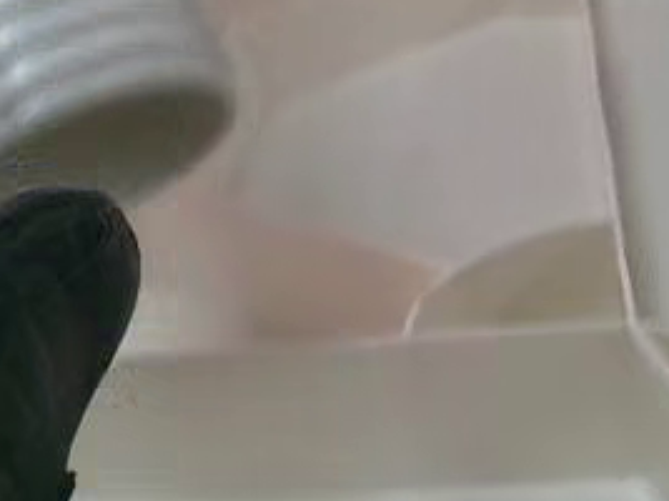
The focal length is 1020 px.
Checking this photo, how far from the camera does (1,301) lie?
0.245 ft

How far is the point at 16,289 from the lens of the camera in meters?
0.077

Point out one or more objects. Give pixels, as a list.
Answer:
- corner socket [529,279]

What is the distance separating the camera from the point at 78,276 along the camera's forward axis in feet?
0.286

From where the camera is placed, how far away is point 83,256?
89 millimetres

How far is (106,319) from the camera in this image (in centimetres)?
9.5
